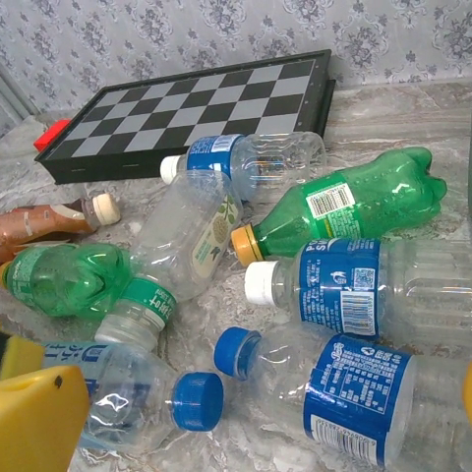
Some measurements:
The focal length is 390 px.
Does the blue-capped bottle at (x=358, y=398) lie left or right of the jaws? -> right
How far left or right of the fingertips is the brown bottle at (x=14, y=236) in cm? No need to be exact. Spell it out. -> twenty-five centimetres to the left
According to the camera on the gripper, do we move up or down to point at the blue-capped bottle at (x=358, y=398)? -> down
How far forward until the jaws are level with the blue-capped bottle at (x=358, y=398) in cm? No need to be exact. Spell it out. -> six centimetres
How far forward of the tool tip is the brown bottle at (x=14, y=236), along the tool axis in cm? No need to be exact. Spell it out. -> twenty-six centimetres
